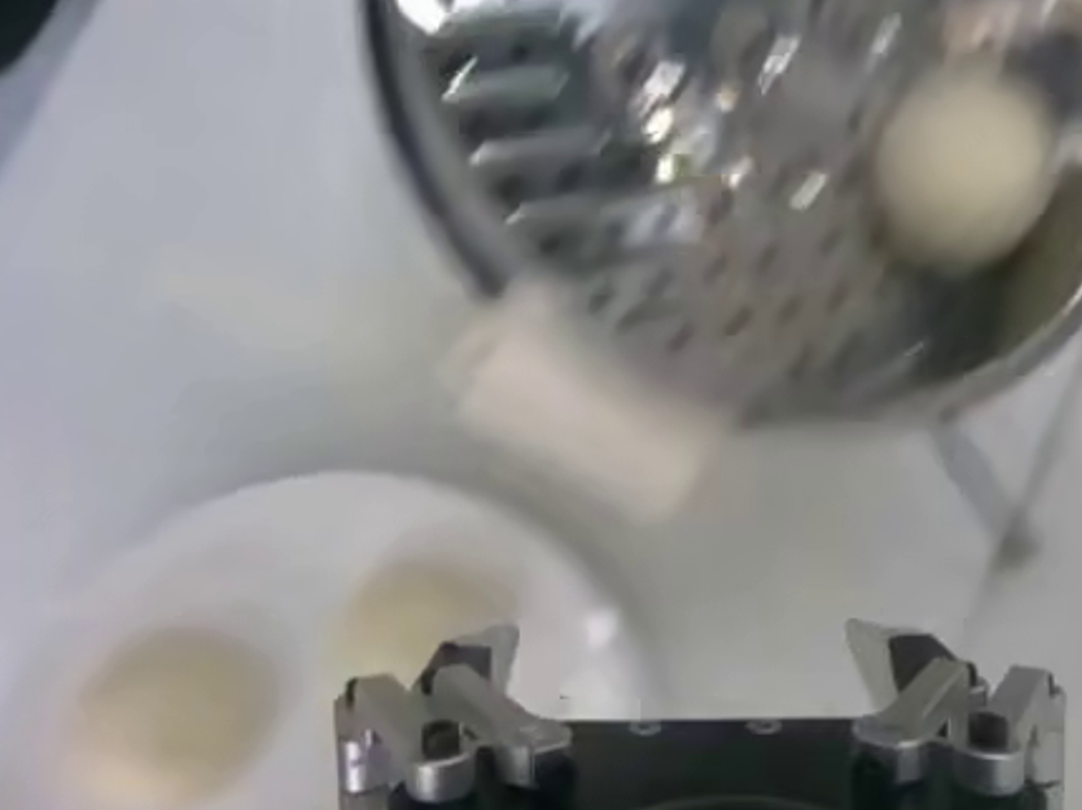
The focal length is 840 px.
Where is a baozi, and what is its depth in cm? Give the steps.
Location: (962, 165)
Endpoints: (951, 66), (980, 266)
Size in the image = √((980 - 951)² + (266 - 66)²) = 202 px
True size ≈ 8.0 cm
Depth = focal length × true size / size in the image = 840 × 8.0 / 202 = 33.3 cm
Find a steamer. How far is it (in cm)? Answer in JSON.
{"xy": [593, 203], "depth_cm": 30.5}
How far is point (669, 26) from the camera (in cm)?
31.1
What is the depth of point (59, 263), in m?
0.38
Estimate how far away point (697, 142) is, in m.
0.32
